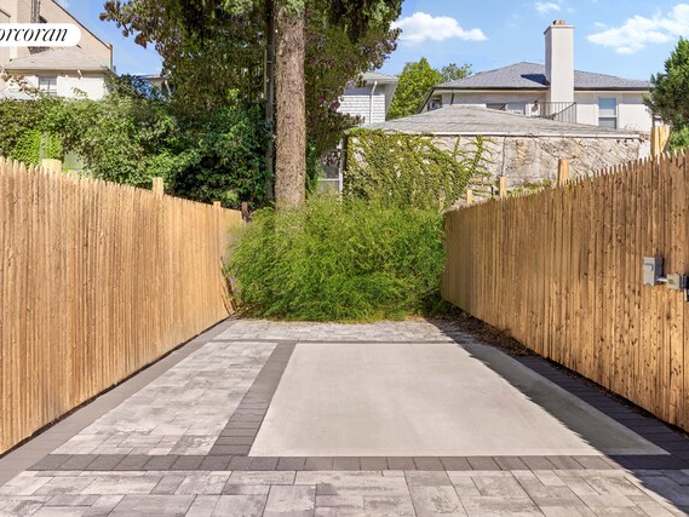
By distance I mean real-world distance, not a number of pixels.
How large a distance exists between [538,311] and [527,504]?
17.8 feet

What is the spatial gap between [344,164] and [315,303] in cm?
790

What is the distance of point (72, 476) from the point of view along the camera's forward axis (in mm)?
4748

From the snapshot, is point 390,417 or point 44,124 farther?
point 44,124

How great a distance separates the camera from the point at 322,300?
13887 mm

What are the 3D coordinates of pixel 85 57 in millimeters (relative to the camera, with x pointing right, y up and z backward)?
(-12201, 9465, -35719)

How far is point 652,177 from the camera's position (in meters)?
6.32

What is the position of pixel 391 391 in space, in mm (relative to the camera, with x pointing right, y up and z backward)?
(469, -1324, -7576)

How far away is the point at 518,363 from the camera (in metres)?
9.39

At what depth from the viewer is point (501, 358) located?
32.0 ft

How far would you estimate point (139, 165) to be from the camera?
19119mm

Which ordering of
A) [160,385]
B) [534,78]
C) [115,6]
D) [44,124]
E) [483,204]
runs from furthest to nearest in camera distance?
[534,78]
[115,6]
[44,124]
[483,204]
[160,385]

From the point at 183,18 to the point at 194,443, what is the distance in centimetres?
1624

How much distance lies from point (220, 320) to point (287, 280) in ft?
4.67

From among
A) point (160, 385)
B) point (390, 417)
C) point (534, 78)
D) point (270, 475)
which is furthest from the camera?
point (534, 78)

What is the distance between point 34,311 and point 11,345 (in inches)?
18.2

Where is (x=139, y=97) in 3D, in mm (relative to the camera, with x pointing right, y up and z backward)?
(-5465, 4301, -20273)

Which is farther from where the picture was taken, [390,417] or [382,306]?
[382,306]

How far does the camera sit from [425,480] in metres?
4.72

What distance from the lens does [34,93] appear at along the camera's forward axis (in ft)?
73.3

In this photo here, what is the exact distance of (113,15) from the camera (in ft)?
77.8

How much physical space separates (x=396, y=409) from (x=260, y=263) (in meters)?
7.68
